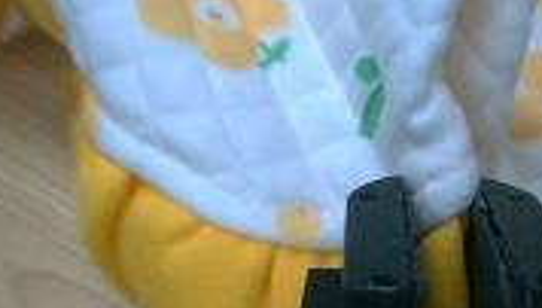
Camera distance of the surface at (382, 41) in cm? Leave out the unit.
11.0
Estimate the camera's range to the surface at (208, 96). Use cm. Leave out the unit.
12.5
Estimate the true distance between the surface at (135, 138) and the surface at (510, 306). Use cm. Leave out the unit.
7.4
Tell me how far into the scene the surface at (105, 214) sits, measured from the camera. Use cm. Leave out the unit.
12.0
what depth is the surface at (510, 306) at
Use cm. Leave out the unit.
7.3
Can you tell how far the surface at (135, 138) is from the camera in cm? Leave out the unit.
12.3
What distance is there between the surface at (208, 96) and the surface at (105, 214) in cm? Leave out the unit.
2.8
